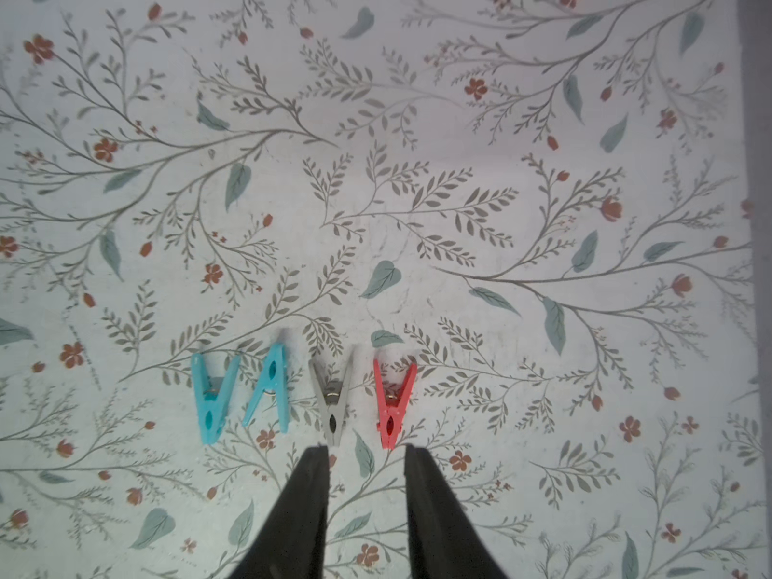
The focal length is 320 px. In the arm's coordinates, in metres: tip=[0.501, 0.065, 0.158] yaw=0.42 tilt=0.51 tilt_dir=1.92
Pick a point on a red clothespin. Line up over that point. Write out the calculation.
Red clothespin: at (390, 411)
Going straight down, the gripper lands at: (360, 368)
Offset right in the picture ≈ 0.020 m
Offset up in the picture ≈ -0.026 m
Picture right, in the arm's axes = (cos(yaw), sin(yaw)) = (cos(0.42), sin(0.42)) = (0.913, 0.408)
Picture up, in the arm's axes = (-sin(yaw), cos(yaw)) = (-0.408, 0.913)
Move = offset right × picture right + offset up × picture up = 0.020 × (0.913, 0.408) + (-0.026) × (-0.408, 0.913) = (0.029, -0.016) m
Target = tip + move = (0.501, 0.065) + (0.029, -0.016) = (0.530, 0.049) m
Distance to move = √(0.029² + (-0.016)²) = 0.033 m
Lined up to begin with (within 0.02 m)? 0.033 ≥ 0.02, so no
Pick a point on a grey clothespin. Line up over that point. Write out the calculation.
Grey clothespin: at (332, 391)
Going straight down, the gripper lands at: (360, 368)
Offset right in the picture ≈ -0.021 m
Offset up in the picture ≈ -0.015 m
Picture right, in the arm's axes = (cos(yaw), sin(yaw)) = (cos(0.42), sin(0.42)) = (0.913, 0.408)
Picture up, in the arm's axes = (-sin(yaw), cos(yaw)) = (-0.408, 0.913)
Move = offset right × picture right + offset up × picture up = -0.021 × (0.913, 0.408) + (-0.015) × (-0.408, 0.913) = (-0.013, -0.022) m
Target = tip + move = (0.501, 0.065) + (-0.013, -0.022) = (0.488, 0.043) m
Distance to move = √((-0.013)² + (-0.022)²) = 0.026 m
Lined up to begin with (within 0.02 m)? 0.026 ≥ 0.02, so no
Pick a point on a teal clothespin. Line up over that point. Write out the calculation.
Teal clothespin: at (270, 380)
Going straight down, the gripper lands at: (360, 368)
Offset right in the picture ≈ -0.062 m
Offset up in the picture ≈ -0.005 m
Picture right, in the arm's axes = (cos(yaw), sin(yaw)) = (cos(0.42), sin(0.42)) = (0.913, 0.408)
Picture up, in the arm's axes = (-sin(yaw), cos(yaw)) = (-0.408, 0.913)
Move = offset right × picture right + offset up × picture up = -0.062 × (0.913, 0.408) + (-0.005) × (-0.408, 0.913) = (-0.055, -0.030) m
Target = tip + move = (0.501, 0.065) + (-0.055, -0.030) = (0.446, 0.035) m
Distance to move = √((-0.055)² + (-0.030)²) = 0.063 m
Lined up to begin with (within 0.02 m)? 0.063 ≥ 0.02, so no
